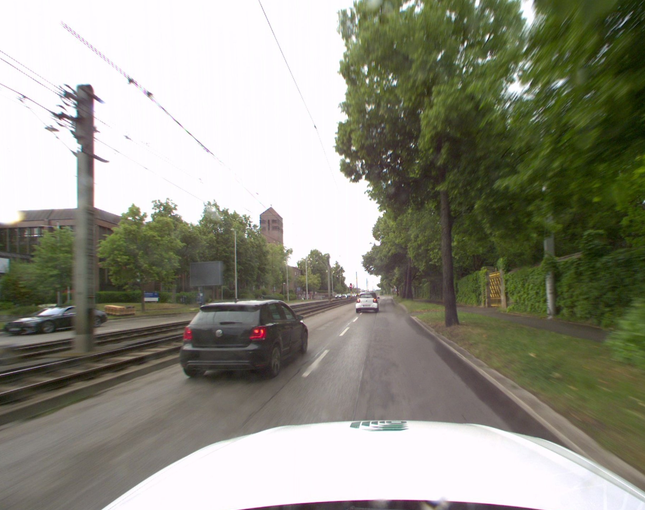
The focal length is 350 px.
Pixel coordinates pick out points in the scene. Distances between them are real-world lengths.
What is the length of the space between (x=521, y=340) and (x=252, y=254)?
55.3m

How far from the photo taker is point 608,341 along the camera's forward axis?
16.4ft

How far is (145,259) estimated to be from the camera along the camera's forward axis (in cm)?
3398

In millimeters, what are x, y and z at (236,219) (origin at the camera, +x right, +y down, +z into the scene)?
(-12440, -5067, 55970)

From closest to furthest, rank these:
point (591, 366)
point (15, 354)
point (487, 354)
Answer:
1. point (591, 366)
2. point (487, 354)
3. point (15, 354)

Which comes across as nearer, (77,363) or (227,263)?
(77,363)

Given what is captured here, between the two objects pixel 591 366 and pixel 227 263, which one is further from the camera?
pixel 227 263

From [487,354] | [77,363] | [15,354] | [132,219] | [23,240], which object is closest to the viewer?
[487,354]

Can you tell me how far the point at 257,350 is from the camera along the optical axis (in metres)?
5.57

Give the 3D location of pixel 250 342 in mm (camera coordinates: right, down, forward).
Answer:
(-1075, 1357, 5536)

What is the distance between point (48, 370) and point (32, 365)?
2.84ft

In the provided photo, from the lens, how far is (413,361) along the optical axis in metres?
6.99

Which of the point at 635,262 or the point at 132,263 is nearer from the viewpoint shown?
the point at 635,262

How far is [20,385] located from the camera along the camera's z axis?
278 inches

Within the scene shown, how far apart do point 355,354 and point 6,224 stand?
5260 centimetres

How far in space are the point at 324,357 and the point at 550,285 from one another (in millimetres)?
10968

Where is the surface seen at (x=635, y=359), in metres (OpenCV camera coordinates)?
(4.71, 1.53, 4.43)

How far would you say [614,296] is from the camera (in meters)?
9.32

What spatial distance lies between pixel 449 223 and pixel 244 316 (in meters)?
8.83

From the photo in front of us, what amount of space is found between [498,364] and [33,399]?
24.7 feet

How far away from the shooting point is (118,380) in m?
6.36

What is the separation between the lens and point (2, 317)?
27266 millimetres

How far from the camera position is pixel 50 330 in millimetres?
21597
